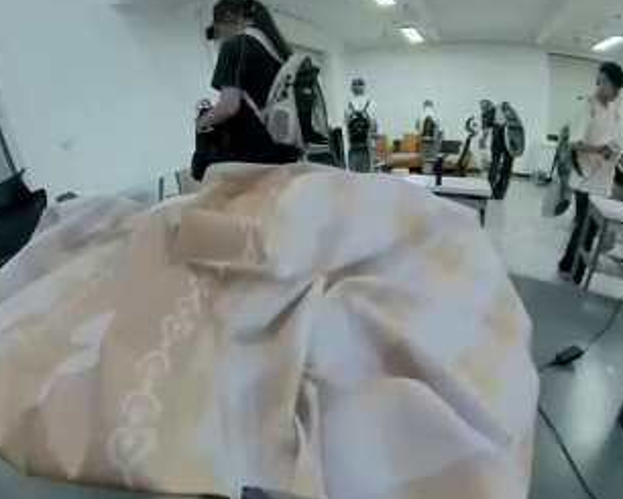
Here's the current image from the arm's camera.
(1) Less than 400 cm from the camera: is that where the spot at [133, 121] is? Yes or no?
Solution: yes
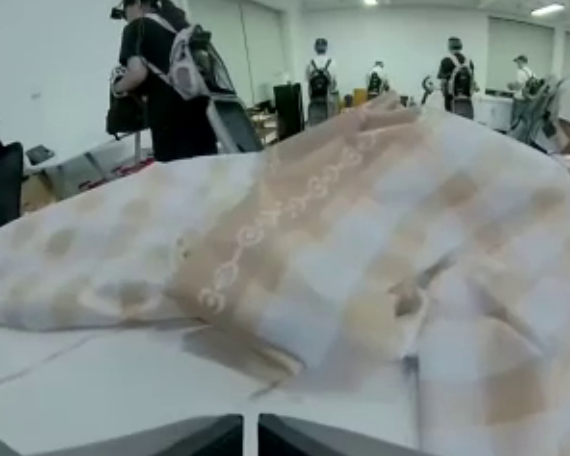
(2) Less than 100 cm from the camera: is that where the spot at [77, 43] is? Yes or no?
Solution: no
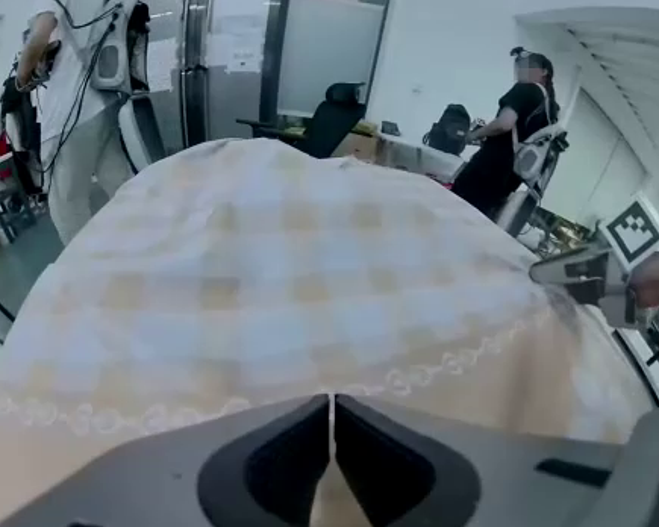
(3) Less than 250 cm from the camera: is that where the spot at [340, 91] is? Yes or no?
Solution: yes
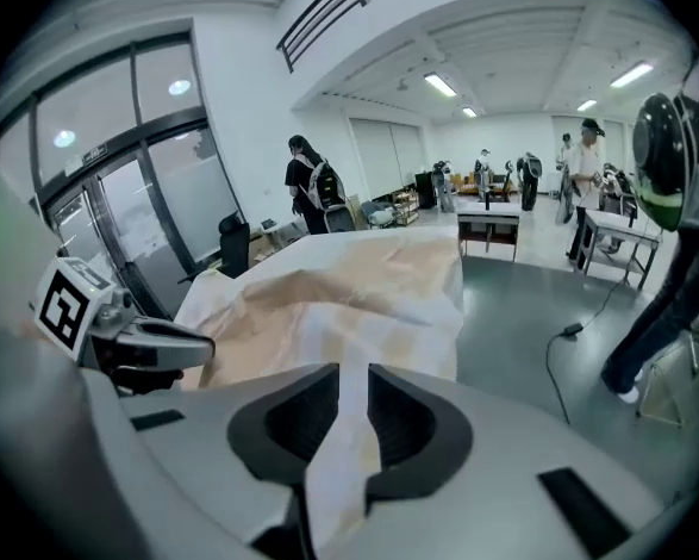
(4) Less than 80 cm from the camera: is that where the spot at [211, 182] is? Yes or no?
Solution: no
